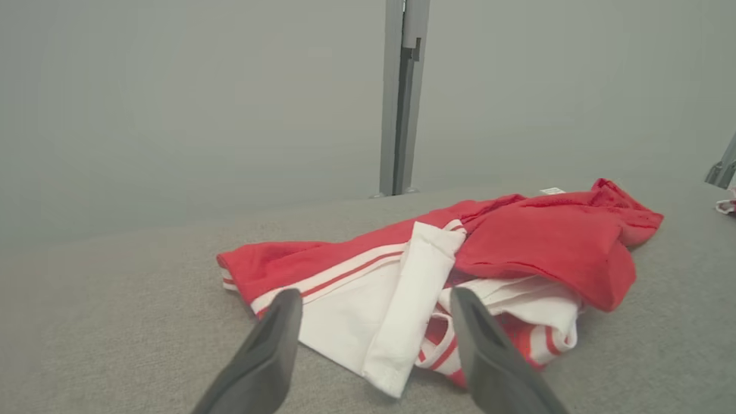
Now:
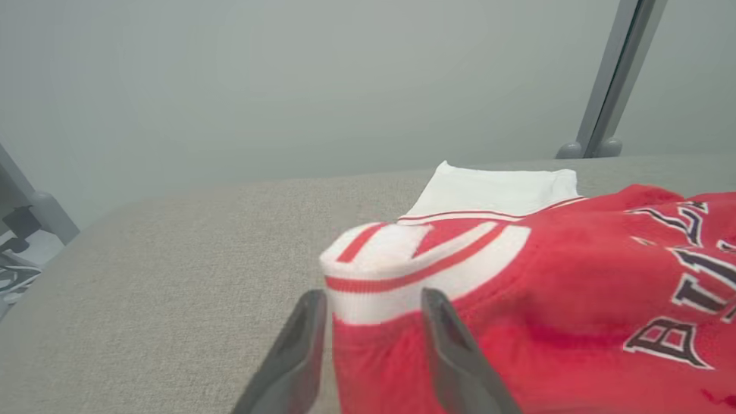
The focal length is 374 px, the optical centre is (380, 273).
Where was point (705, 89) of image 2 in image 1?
[474, 143]
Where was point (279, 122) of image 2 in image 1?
[64, 190]
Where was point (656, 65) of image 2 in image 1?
[429, 125]
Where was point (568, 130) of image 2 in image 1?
[371, 185]
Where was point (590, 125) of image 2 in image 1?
[388, 181]
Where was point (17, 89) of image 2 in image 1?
out of view
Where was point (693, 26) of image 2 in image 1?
[450, 93]
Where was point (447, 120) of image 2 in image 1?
[253, 180]
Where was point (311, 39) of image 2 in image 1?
[88, 106]
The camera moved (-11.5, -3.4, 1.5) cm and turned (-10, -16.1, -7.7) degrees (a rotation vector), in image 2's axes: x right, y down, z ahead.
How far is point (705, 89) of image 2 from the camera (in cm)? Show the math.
Same point in image 1: (474, 143)
Lens distortion: too large to triangulate
Depth ≈ 58.4 cm
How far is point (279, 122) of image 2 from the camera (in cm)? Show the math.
Same point in image 1: (64, 190)
Lens distortion: too large to triangulate
Depth ≈ 58.0 cm
